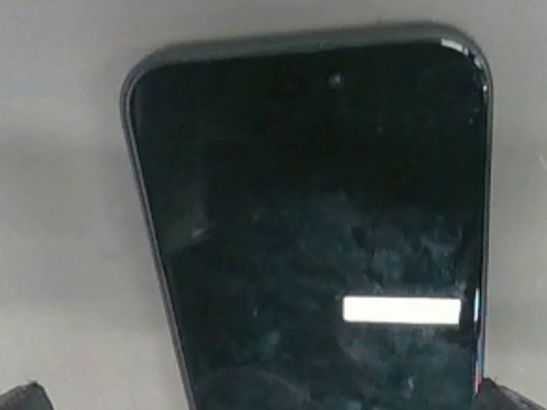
> Camera-to-spot at (x=53, y=57) range (metres)?
About 0.156m.
> Camera-to-spot at (x=182, y=283) range (metres)?
About 0.168m.
> Camera-to-spot at (x=304, y=117) range (metres)?
About 0.149m.
> Camera-to-spot at (x=280, y=64) range (metres)?
About 0.146m.
